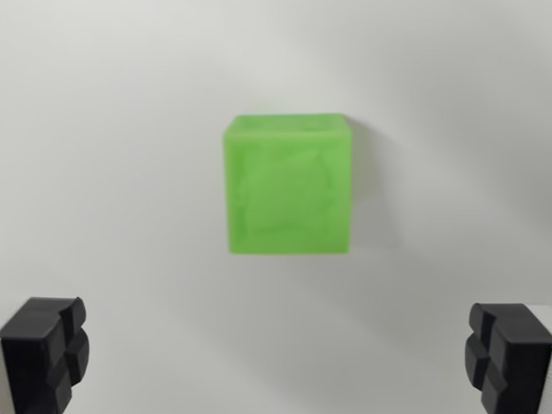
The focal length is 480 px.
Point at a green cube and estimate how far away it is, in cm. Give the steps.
Position in the image: (286, 162)
Endpoints: (226, 183), (350, 183)
Apparent span = 350 - 226 = 124 px
Real span ≈ 5.4 cm
Depth = focal length × real span / apparent span = 480 × 5.4 / 124 = 20.9 cm
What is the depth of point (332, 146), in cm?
20.4
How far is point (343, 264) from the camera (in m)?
0.273
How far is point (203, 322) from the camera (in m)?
0.282
